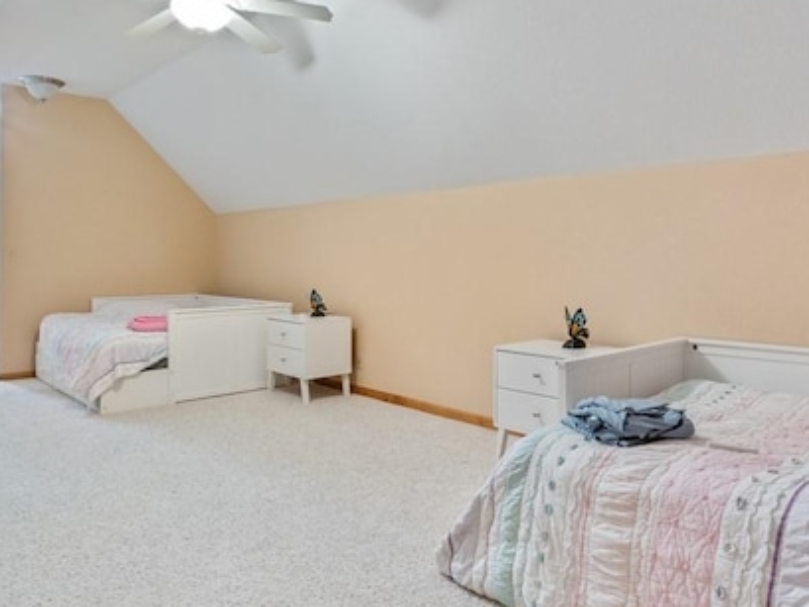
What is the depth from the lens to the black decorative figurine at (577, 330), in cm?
362.4
